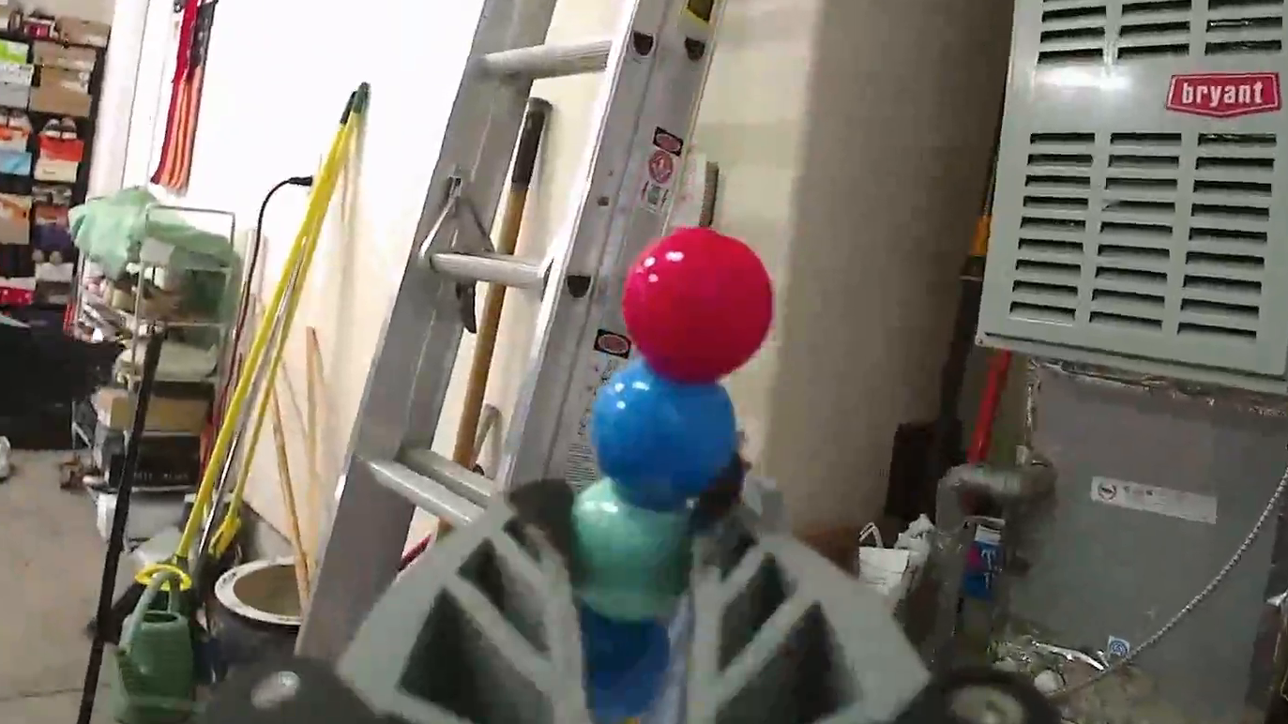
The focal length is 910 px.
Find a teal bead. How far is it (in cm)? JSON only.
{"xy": [628, 549], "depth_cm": 10.3}
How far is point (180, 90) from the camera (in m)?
3.468
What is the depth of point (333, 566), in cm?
125.3
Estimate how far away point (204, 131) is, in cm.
322.0
